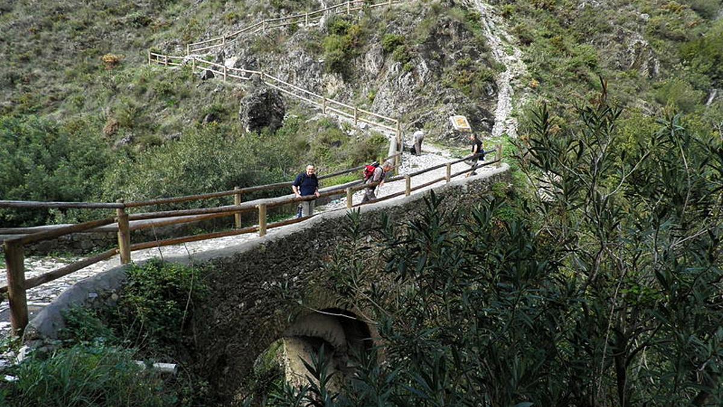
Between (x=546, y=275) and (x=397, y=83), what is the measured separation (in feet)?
72.3

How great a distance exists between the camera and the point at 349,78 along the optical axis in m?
26.3

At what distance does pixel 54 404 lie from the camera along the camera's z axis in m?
2.94

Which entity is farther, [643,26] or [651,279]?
[643,26]

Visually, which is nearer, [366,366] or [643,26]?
[366,366]

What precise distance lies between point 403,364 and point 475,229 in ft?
4.49

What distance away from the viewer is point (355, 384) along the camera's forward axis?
9.02 ft

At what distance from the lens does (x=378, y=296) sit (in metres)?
3.59

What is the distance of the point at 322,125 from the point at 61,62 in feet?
85.9

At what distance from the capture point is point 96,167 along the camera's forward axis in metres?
13.1

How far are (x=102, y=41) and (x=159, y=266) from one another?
1599 inches

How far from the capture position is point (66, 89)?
30922mm

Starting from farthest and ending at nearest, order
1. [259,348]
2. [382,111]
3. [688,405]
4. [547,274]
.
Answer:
[382,111]
[259,348]
[547,274]
[688,405]

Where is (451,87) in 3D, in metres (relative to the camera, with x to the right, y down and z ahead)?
(4.92, -6.32, 22.81)

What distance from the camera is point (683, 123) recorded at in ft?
12.8

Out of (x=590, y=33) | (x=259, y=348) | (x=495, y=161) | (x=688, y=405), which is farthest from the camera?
(x=590, y=33)

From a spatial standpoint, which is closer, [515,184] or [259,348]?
[259,348]

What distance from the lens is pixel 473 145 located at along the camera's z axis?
543 inches

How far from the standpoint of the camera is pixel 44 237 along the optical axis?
3828 mm

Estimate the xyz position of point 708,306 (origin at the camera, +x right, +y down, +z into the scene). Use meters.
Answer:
(2.19, 0.65, 2.63)

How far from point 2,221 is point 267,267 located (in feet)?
21.5

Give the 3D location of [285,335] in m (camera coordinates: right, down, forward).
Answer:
(-1.43, 2.50, 7.90)

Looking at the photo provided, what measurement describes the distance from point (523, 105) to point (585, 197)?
63.7ft
